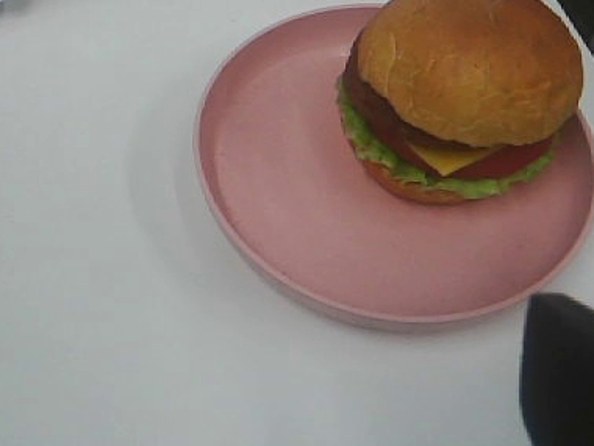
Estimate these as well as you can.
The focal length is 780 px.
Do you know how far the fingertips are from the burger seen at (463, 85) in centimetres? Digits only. 27
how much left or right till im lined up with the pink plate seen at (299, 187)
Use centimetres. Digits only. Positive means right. 5
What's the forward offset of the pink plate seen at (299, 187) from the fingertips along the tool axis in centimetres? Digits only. 28
